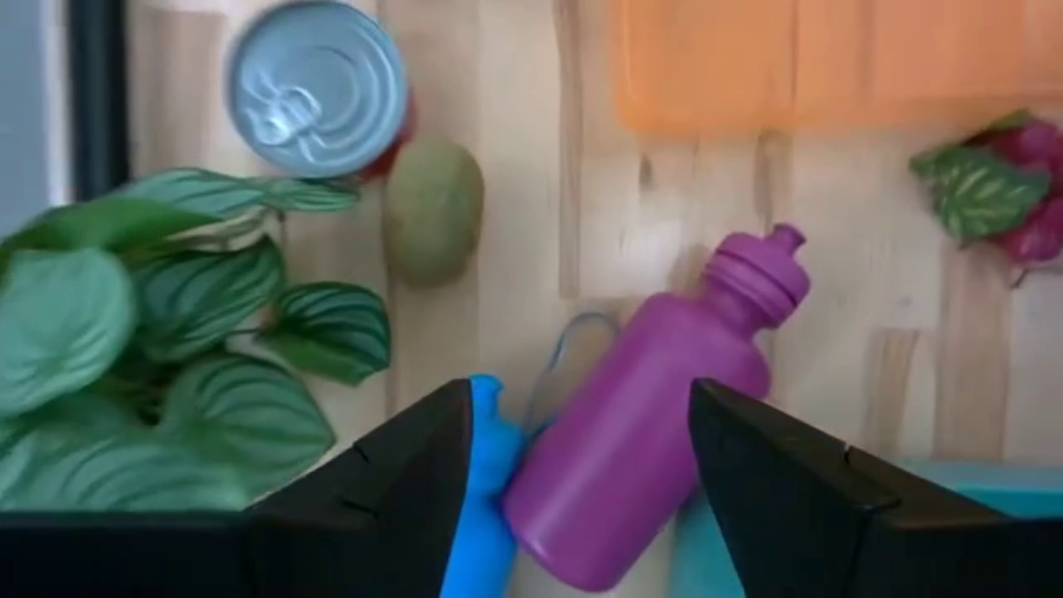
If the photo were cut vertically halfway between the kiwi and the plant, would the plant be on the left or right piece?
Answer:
left
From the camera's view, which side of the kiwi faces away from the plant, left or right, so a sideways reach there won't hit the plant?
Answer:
right
